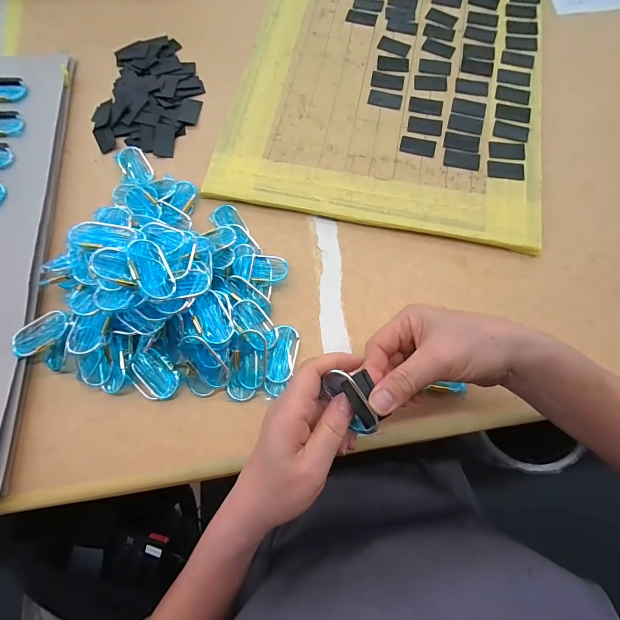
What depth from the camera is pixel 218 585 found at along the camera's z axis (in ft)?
0.78

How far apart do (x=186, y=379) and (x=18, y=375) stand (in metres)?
0.16

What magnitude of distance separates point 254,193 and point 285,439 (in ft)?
0.92

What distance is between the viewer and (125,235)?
310 millimetres

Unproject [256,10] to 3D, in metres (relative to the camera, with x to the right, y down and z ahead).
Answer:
(-0.080, -0.448, 0.498)

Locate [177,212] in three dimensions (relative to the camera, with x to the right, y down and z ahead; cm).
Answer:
(-15.1, -11.2, 38.1)

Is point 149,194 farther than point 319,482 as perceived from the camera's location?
Yes

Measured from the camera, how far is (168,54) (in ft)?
1.50

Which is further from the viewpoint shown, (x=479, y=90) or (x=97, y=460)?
(x=479, y=90)

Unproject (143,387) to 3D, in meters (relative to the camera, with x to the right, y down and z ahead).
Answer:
(-0.164, 0.076, 0.327)

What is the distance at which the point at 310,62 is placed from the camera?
0.45m

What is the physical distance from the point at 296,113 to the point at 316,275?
0.22 meters

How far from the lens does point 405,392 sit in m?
0.24

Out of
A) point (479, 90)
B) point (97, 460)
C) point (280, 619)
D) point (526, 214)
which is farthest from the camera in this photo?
point (479, 90)

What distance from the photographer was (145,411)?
0.32 metres

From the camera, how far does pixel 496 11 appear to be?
0.47m

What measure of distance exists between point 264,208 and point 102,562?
56.2 centimetres

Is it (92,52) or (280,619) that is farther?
(92,52)

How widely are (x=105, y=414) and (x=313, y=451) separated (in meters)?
0.22

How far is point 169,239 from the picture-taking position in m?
0.32

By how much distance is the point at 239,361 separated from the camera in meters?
0.33

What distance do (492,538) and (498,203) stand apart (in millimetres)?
335

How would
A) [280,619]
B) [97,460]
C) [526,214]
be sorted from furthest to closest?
[526,214], [97,460], [280,619]
